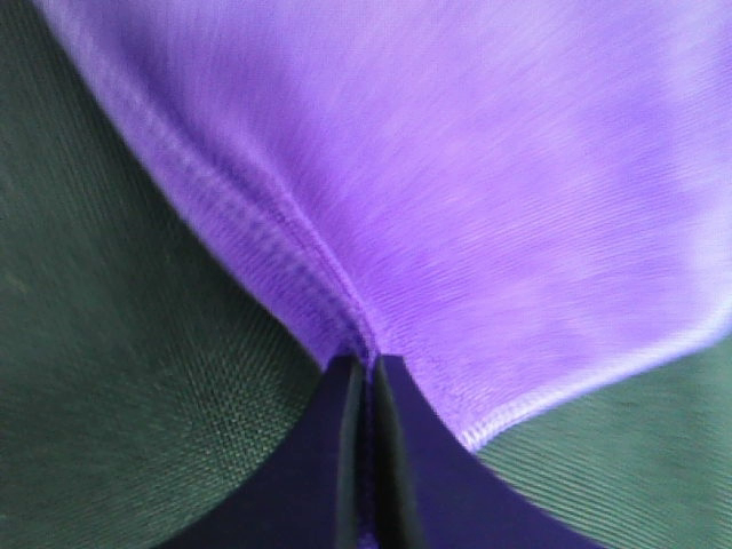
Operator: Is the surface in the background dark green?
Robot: Yes, the surface in the background is dark green.
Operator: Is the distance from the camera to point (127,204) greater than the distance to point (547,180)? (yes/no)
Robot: No
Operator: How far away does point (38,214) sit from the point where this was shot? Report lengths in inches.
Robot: 4.7 inches
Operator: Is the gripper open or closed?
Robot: The gripper looks closed, or nearly so, with its fingers close together on the fabric.
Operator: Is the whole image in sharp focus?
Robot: No, parts of the image are blurry, especially toward the right side.
